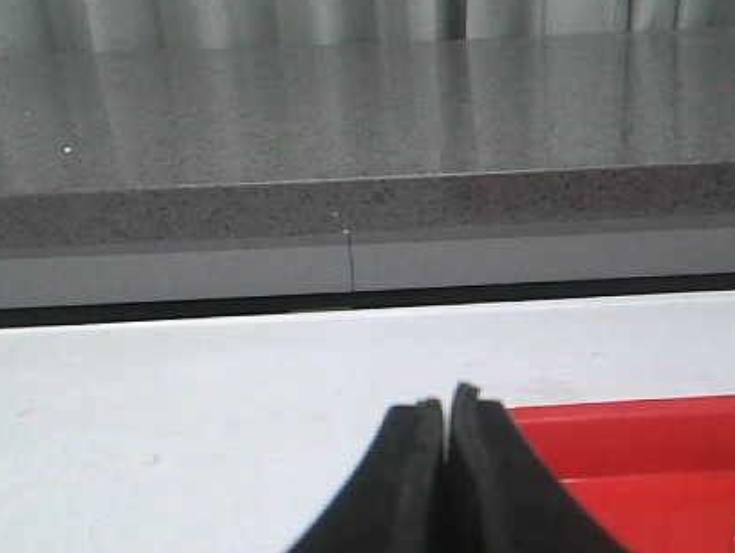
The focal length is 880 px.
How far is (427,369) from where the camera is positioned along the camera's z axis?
0.56 meters

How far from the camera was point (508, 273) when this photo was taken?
0.64 metres

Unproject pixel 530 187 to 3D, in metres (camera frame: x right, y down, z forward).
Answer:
(0.112, -0.062, 0.605)

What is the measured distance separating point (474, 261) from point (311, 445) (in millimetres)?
210

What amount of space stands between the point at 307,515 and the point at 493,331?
0.700ft

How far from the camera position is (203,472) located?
47.9 cm

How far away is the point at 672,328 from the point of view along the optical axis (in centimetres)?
58.4

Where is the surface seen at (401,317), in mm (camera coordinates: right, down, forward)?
(24, 29, 630)

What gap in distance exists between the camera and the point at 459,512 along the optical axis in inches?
4.06

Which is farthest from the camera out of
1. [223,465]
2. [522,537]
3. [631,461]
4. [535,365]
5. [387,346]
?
[387,346]

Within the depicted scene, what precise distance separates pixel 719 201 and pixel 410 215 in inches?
8.52

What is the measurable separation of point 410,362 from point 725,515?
222 millimetres

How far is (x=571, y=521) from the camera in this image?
8.5 centimetres

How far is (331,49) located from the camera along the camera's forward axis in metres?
1.14

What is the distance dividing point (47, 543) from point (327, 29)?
0.88 meters

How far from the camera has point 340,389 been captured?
1.789 feet

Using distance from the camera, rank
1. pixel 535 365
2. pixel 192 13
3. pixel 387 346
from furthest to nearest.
1. pixel 192 13
2. pixel 387 346
3. pixel 535 365

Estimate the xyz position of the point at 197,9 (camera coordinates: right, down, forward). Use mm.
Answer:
(-220, -348, 1177)

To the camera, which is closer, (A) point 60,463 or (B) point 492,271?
(A) point 60,463

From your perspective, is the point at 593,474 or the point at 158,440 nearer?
the point at 593,474

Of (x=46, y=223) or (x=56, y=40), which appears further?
(x=56, y=40)

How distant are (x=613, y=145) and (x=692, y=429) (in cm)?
28.2

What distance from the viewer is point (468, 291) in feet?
2.13
